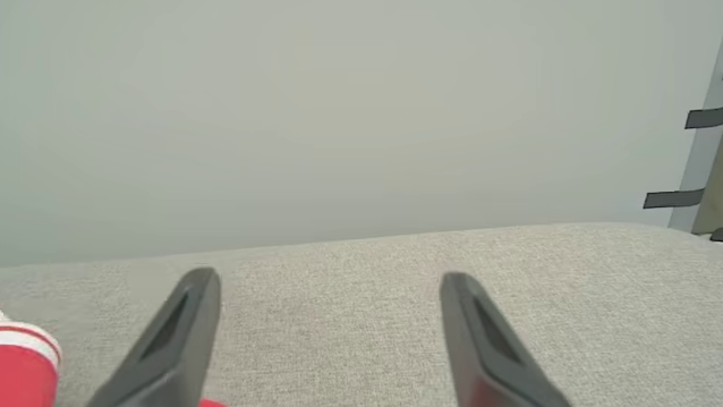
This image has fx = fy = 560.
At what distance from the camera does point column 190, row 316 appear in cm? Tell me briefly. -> Point column 190, row 316 sits about 9 cm away.
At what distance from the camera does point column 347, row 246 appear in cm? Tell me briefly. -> Point column 347, row 246 sits about 43 cm away.
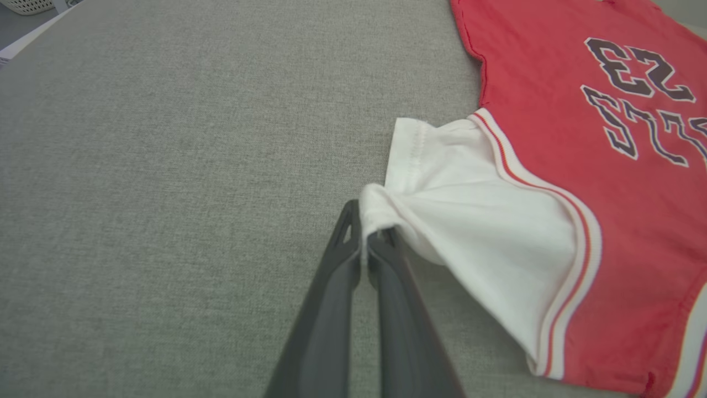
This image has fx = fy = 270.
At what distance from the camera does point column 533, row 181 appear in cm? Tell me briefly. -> Point column 533, row 181 sits about 15 cm away.
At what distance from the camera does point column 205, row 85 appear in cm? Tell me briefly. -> Point column 205, row 85 sits about 18 cm away.
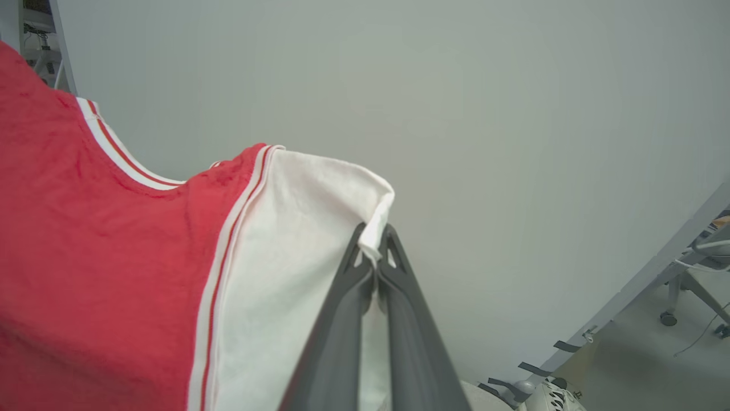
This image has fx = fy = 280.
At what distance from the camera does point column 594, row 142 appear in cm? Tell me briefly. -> Point column 594, row 142 sits about 36 cm away.
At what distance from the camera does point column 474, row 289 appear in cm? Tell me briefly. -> Point column 474, row 289 sits about 52 cm away.
